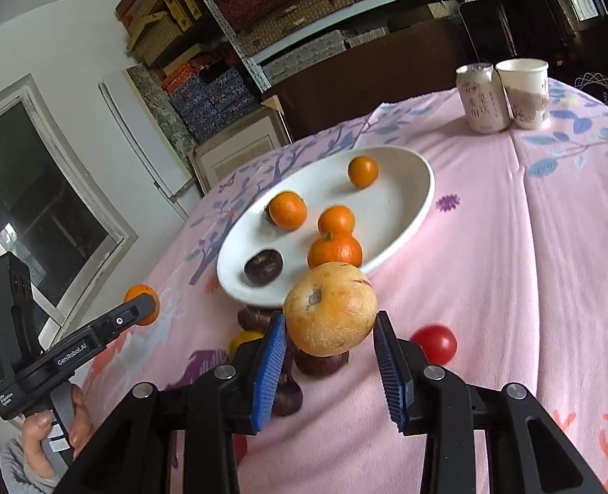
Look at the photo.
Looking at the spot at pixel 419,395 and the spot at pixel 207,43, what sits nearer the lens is the spot at pixel 419,395.
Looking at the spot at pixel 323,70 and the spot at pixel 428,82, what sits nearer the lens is the spot at pixel 428,82.
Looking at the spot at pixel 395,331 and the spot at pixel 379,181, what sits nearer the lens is the spot at pixel 395,331.
